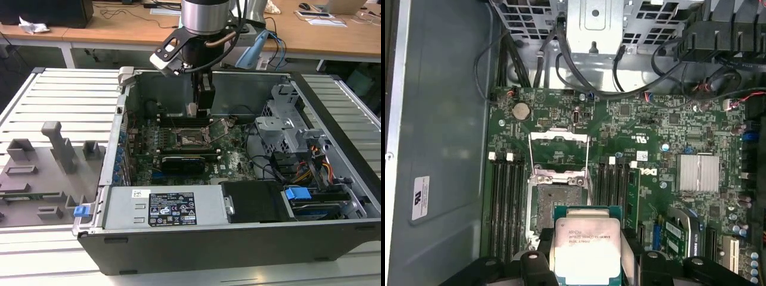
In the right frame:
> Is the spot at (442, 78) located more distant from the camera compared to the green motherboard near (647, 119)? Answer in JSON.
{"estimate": false}
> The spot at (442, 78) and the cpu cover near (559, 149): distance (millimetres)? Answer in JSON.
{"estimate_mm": 140}
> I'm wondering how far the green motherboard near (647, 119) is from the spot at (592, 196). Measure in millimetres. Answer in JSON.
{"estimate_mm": 111}
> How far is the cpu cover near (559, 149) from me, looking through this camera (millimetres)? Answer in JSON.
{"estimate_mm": 280}
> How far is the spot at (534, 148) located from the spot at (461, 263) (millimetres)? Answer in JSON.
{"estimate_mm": 144}
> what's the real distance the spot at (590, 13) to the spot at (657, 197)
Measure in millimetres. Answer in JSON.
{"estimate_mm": 207}
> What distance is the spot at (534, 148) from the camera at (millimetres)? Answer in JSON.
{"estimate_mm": 281}
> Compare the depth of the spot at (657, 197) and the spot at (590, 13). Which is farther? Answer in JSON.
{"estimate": "spot at (657, 197)"}
